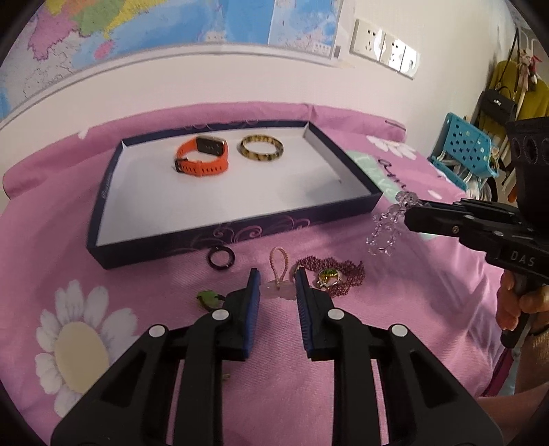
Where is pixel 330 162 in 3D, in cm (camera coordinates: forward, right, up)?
(29.3, 7.8, 8.5)

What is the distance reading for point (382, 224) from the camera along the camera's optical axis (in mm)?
144

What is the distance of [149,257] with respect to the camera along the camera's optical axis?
14.7 centimetres

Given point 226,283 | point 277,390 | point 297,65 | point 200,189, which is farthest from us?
point 297,65

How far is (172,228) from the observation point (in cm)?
17.6

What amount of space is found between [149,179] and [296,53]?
1.068ft

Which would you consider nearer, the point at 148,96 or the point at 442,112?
the point at 148,96

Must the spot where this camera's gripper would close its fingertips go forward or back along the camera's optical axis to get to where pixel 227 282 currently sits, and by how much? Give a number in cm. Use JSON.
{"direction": "forward", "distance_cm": 2.4}

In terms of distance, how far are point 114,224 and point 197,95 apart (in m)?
0.253

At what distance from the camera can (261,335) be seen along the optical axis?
0.130m

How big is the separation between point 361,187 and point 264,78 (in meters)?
0.256

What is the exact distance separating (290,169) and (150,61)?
28.7cm

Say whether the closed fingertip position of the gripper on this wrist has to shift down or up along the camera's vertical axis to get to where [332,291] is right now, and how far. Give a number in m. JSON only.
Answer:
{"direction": "down", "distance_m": 0.022}

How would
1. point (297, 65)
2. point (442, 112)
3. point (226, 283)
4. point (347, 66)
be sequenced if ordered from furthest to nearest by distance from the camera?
point (442, 112) > point (347, 66) > point (297, 65) > point (226, 283)

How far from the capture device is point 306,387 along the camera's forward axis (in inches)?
4.22

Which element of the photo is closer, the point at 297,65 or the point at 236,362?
the point at 236,362

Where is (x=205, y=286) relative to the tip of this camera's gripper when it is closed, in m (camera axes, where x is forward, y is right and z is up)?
(0.017, -0.053, -0.015)

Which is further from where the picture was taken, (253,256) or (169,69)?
(169,69)

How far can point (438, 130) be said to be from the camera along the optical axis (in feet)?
1.968

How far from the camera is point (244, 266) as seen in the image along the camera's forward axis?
166 millimetres

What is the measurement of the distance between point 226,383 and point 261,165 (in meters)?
0.235

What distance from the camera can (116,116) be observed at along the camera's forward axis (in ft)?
0.808

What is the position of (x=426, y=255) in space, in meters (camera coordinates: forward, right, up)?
(0.203, 0.178, -0.041)

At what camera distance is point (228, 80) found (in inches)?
11.51

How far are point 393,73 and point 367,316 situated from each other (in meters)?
0.549

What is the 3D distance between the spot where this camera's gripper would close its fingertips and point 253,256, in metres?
0.048

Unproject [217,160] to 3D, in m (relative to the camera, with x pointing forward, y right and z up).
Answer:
(0.222, -0.066, 0.068)
